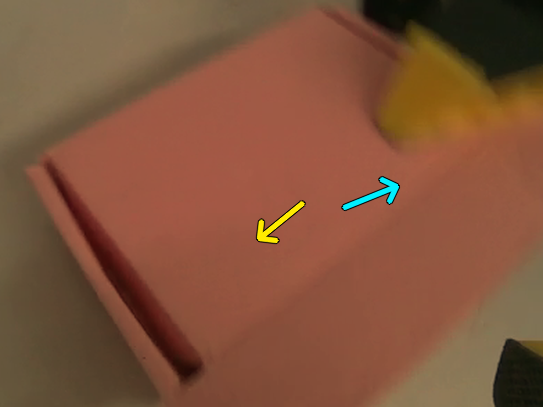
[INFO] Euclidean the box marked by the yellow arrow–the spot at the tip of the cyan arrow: 54mm.
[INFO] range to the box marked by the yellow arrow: 191mm.
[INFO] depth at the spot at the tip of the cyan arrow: 203mm.
